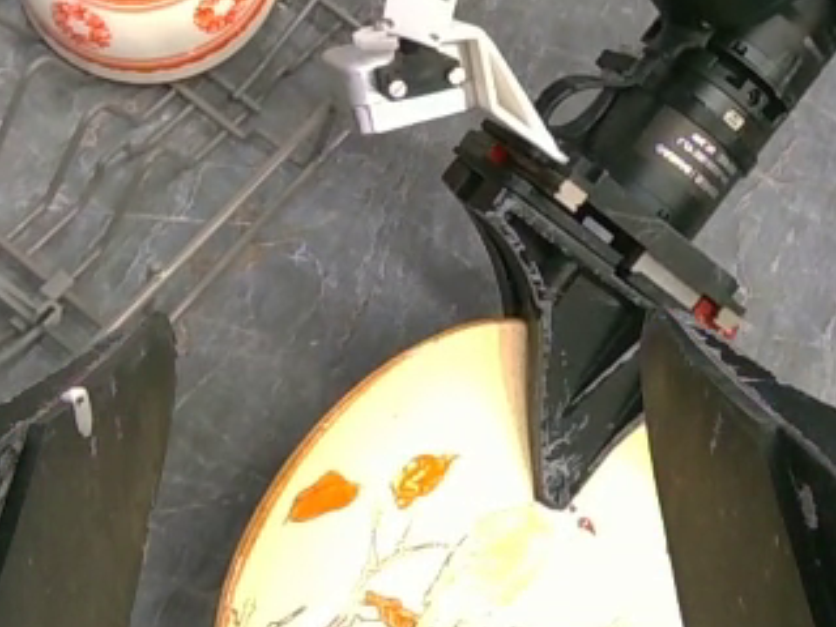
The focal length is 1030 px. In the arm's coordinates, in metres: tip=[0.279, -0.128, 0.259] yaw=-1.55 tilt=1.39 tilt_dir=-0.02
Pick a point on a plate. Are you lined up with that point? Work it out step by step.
Plate: at (455, 625)
Where the gripper would land if it went straight down: (269, 558)
Offset right in the image: about 0.069 m
Offset up in the image: about -0.011 m
Image right, in the arm's axes = (cos(yaw), sin(yaw)) = (cos(-1.55), sin(-1.55)) = (0.021, -1.000)
Image up, in the arm's axes = (-sin(yaw), cos(yaw)) = (1.000, 0.021)
Move = offset right * image right + offset up * image up = 0.069 * (0.021, -1.000) + (-0.011) * (1.000, 0.021) = (-0.010, -0.069) m
New position = tip + move = (0.279, -0.128) + (-0.010, -0.069) = (0.269, -0.197) m
Distance to move = sqrt((-0.010)^2 + (-0.069)^2) = 0.070 m
Lined up (within 0.02 m)? 0.070 >= 0.02, so no
